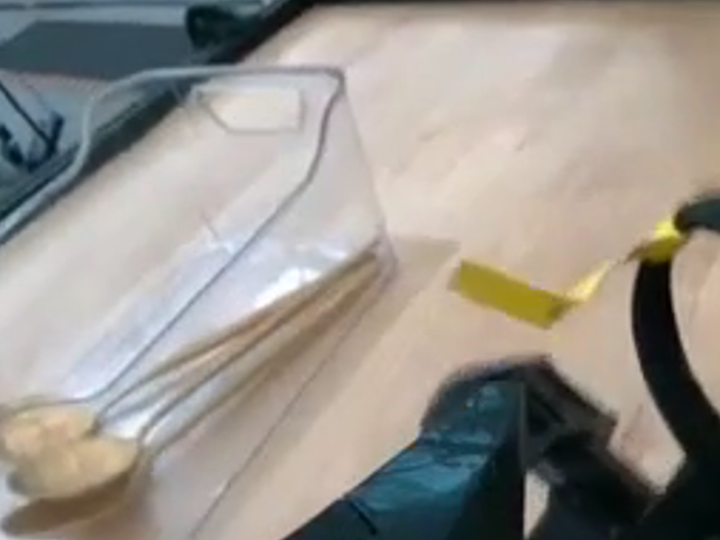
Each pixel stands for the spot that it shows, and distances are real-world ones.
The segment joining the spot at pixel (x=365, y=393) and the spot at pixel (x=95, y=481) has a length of 11.9 cm.
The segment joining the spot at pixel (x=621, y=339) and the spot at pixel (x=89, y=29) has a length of 380.4 cm.
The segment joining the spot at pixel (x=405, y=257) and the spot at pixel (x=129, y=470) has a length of 17.2 cm.
